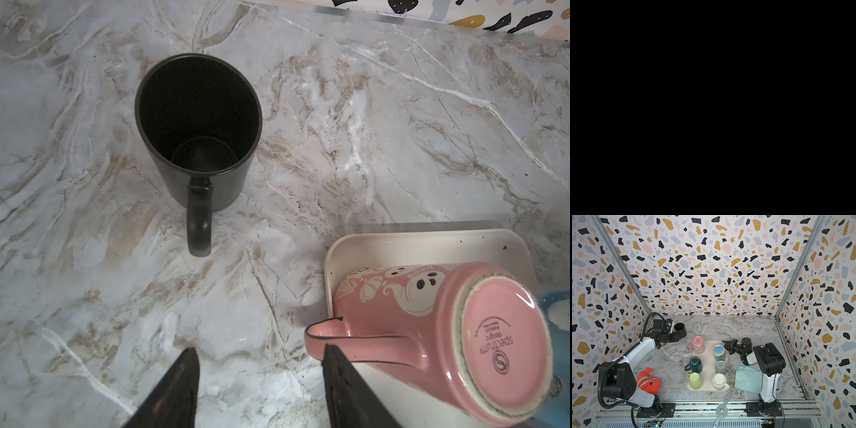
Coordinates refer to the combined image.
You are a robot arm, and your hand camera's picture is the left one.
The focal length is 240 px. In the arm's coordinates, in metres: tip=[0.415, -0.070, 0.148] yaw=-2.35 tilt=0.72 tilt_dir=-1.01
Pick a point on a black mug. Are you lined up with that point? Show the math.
Black mug: pixel (197, 129)
Going straight down, the gripper lands at: (231, 319)
Error right in the picture ≈ -0.039 m
Error up in the picture ≈ 0.166 m
Picture right, in the arm's axes = (cos(yaw), sin(yaw)) = (cos(-2.35), sin(-2.35)) = (-0.703, -0.711)
Picture up, in the arm's axes = (-sin(yaw), cos(yaw)) = (0.711, -0.703)
Move = error right × picture right + error up × picture up = -0.039 × (-0.703, -0.711) + 0.166 × (0.711, -0.703) = (0.145, -0.089) m
New position = tip + move = (0.415, -0.070) + (0.145, -0.089) = (0.560, -0.159) m
Length of the move = √(0.145² + (-0.089)²) = 0.170 m
Lined up (within 0.02 m)? 0.170 ≥ 0.02, so no
